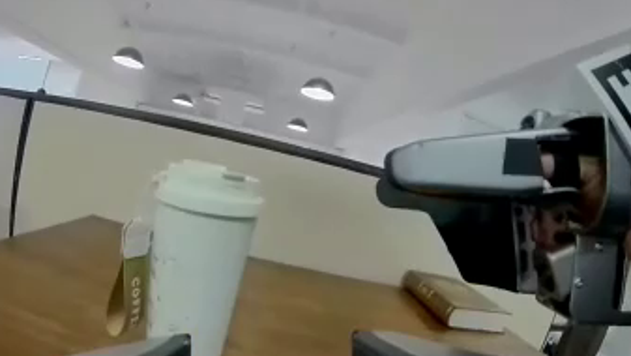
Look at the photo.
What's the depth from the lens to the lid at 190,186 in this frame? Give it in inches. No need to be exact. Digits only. 7
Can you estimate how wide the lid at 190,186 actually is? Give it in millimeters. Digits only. 35
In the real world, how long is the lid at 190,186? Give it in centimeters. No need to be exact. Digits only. 8
